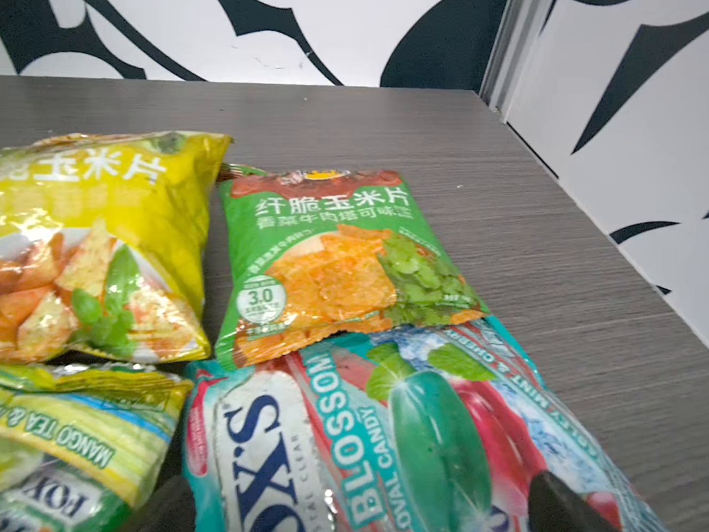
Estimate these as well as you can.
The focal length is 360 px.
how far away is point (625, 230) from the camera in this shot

About 32.7cm.

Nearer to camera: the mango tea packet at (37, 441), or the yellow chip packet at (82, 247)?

The mango tea packet.

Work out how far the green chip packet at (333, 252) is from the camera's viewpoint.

About 17.3cm.

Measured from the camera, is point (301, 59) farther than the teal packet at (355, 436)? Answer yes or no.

Yes.

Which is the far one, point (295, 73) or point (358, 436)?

Point (295, 73).

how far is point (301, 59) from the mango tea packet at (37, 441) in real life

About 41.1cm.

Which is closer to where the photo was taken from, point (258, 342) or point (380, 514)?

Point (380, 514).

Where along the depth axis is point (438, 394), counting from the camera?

About 13.3cm.

